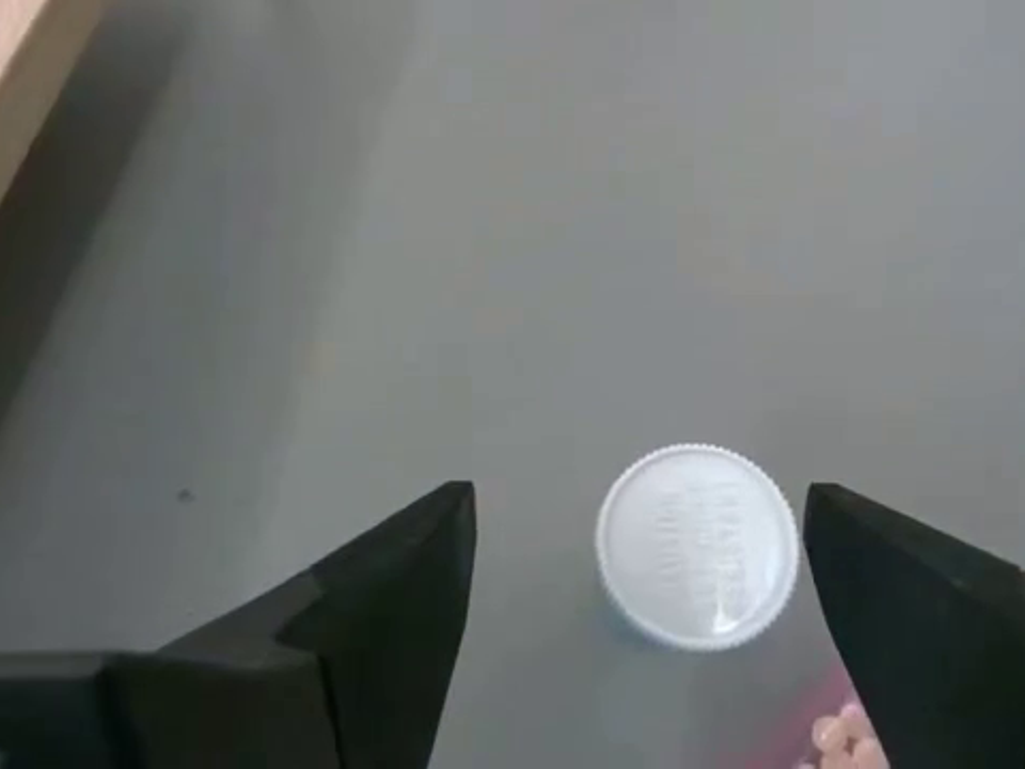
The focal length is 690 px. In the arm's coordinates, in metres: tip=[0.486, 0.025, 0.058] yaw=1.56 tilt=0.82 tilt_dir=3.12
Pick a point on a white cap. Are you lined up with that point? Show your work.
White cap: pixel (695, 541)
Going straight down, the gripper lands at: (644, 511)
Gap right in the image ≈ 0.005 m
Gap up in the image ≈ -0.009 m
Image right, in the arm's axes = (cos(yaw), sin(yaw)) = (cos(1.56), sin(1.56)) = (0.011, 1.000)
Image up, in the arm's axes = (-sin(yaw), cos(yaw)) = (-1.000, 0.011)
Move = gap right * image right + gap up * image up = 0.005 * (0.011, 1.000) + (-0.009) * (-1.000, 0.011) = (0.009, 0.005) m
Target = tip + move = (0.486, 0.025) + (0.009, 0.005) = (0.495, 0.030) m
Distance to move = sqrt(0.009^2 + 0.005^2) = 0.010 m
Lined up (within 0.02 m)? 0.010 < 0.02, so yes
